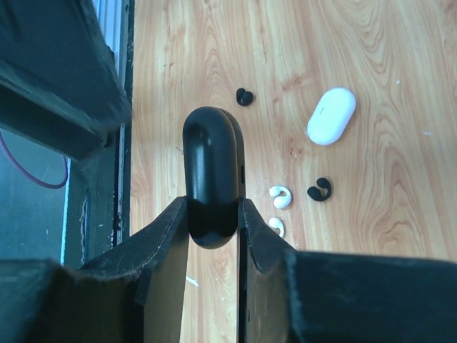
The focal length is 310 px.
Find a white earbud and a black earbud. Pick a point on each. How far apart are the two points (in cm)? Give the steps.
White earbud: at (281, 201), depth ≈ 36.0 cm
Black earbud: at (313, 192), depth ≈ 34.3 cm
Offset in the image plane ≈ 3.5 cm
Depth offset = 36.0 − 34.3 = 1.7 cm
Straight-line distance = √(offset in the image plane² + depth offset²) = √(3.5² + 1.7²) = 3.9 cm
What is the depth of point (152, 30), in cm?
55.7
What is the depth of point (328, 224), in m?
0.337
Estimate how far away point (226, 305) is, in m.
0.375
